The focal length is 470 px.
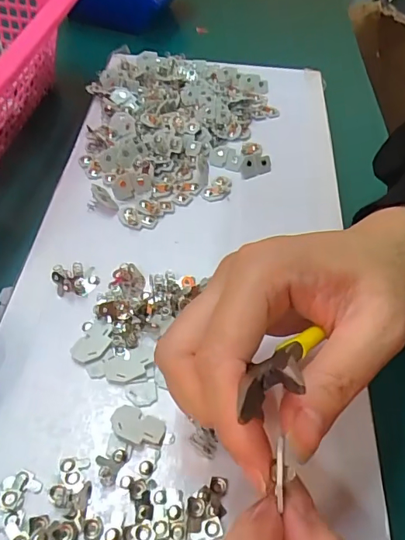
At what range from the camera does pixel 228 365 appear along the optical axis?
156 millimetres

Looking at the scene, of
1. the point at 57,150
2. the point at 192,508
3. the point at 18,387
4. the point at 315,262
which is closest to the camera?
the point at 315,262

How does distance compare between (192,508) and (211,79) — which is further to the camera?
(211,79)

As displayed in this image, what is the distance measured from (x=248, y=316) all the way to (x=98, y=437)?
0.116 meters

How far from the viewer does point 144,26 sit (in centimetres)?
52.8

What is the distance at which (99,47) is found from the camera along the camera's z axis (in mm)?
556

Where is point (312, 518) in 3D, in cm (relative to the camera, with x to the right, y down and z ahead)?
(3.4, 7.7, 14.4)

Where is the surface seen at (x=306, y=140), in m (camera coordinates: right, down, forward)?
(0.087, -0.109, 0.388)

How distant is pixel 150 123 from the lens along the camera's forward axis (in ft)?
1.214

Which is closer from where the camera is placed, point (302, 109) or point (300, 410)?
point (300, 410)

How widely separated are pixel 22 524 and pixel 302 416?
136mm

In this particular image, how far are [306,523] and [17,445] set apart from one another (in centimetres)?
14.6

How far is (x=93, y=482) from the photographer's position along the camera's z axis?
21.6 cm

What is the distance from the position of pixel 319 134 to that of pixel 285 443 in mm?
306

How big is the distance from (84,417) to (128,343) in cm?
4.5

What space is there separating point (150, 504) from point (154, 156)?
239mm

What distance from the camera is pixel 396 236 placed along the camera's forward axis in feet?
0.676

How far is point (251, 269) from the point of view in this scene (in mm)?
170

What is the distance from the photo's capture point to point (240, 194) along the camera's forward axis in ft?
1.139

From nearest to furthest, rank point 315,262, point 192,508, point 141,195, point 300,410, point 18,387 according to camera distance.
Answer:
point 300,410 < point 315,262 < point 192,508 < point 18,387 < point 141,195

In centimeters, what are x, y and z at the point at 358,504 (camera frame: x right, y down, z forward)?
(7.2, 10.7, 21.4)

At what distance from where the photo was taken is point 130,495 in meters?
0.213

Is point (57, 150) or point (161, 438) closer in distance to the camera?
point (161, 438)
